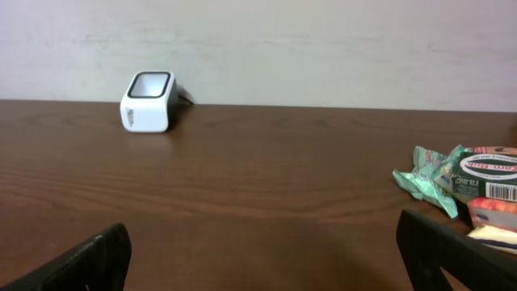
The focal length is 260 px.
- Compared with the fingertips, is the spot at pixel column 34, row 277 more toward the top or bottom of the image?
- bottom
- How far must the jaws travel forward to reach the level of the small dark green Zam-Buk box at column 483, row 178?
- 17.3 centimeters
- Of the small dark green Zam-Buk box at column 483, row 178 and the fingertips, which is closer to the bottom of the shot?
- the fingertips
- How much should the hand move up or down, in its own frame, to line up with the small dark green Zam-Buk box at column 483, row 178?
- down: 8.0 centimeters
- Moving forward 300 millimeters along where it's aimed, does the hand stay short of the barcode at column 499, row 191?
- no
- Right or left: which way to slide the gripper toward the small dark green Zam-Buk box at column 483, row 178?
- right
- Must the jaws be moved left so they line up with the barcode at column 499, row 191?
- no
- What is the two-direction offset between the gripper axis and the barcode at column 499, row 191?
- right: 25.4 centimeters and down: 8.6 centimeters
